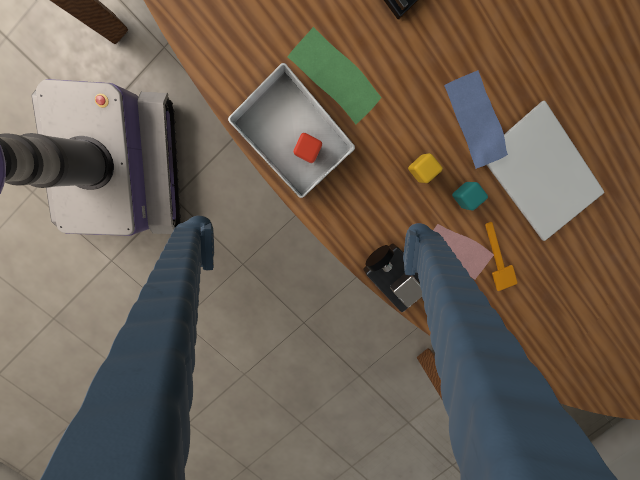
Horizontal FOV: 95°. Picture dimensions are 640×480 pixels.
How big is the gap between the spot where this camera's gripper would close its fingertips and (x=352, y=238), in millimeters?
422

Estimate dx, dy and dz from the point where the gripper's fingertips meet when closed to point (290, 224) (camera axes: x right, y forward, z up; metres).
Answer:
(-0.136, 1.144, 0.078)

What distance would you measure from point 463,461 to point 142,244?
1626 mm

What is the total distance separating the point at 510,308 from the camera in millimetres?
779

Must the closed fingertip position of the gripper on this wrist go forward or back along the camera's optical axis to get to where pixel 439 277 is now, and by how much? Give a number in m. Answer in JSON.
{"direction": "back", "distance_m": 0.138}

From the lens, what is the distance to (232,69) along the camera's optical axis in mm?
621

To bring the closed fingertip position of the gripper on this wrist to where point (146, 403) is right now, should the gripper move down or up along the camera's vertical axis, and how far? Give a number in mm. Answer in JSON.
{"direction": "down", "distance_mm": 36}

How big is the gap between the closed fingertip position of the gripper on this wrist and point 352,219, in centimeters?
41.4

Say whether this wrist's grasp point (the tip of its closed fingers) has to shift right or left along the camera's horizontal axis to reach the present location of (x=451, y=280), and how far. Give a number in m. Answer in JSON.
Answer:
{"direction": "right", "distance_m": 0.080}

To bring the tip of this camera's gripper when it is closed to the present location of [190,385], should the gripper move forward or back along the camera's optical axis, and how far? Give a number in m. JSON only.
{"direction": "back", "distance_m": 0.201}

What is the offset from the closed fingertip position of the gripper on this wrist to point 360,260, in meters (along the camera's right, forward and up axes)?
(0.110, 0.426, -0.049)

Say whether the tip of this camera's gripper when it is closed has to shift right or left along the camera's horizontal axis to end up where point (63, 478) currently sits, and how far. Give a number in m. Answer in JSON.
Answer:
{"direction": "left", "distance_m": 0.035}

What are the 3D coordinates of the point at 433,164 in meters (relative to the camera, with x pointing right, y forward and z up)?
(0.246, 0.636, 0.163)

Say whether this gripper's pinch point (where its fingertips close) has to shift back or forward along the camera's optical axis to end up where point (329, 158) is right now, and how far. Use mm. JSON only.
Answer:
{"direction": "forward", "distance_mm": 364}

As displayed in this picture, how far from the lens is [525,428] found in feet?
0.215

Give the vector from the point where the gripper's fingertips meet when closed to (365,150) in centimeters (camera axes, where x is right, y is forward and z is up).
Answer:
(11.3, 36.8, 20.6)

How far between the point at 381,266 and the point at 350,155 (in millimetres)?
261

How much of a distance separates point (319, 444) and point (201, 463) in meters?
0.704

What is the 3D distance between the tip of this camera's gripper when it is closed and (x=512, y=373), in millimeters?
231

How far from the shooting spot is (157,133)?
3.952ft
